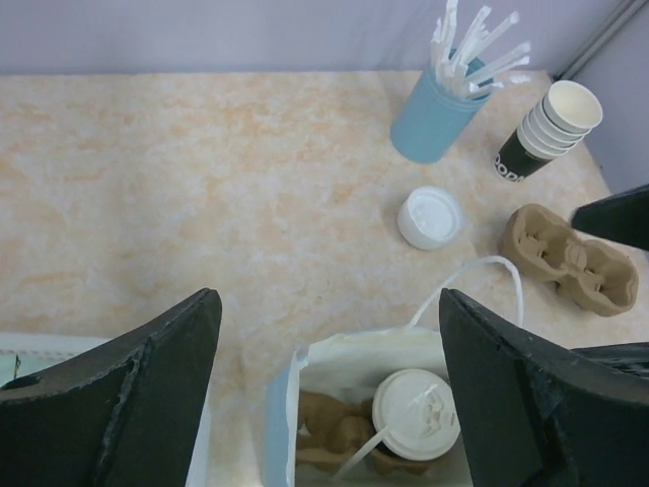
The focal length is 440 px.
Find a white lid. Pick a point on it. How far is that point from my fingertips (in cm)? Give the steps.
Where the fingertips would meet: at (328, 300), depth ≈ 14.9 cm
White lid: at (421, 438), depth ≈ 43.0 cm
Ahead = object depth - fingertip depth = 43.0 - 14.9 = 28.1 cm
Right of the fingertips ≈ 9.1 cm
Down from the fingertips ≈ 17.3 cm
Straight-line distance = sqrt(ahead^2 + right^2 + down^2) = sqrt(28.1^2 + 9.1^2 + 17.3^2) = 34.2 cm
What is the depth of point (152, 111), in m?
0.671
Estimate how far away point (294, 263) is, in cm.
62.4
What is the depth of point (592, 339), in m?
0.690
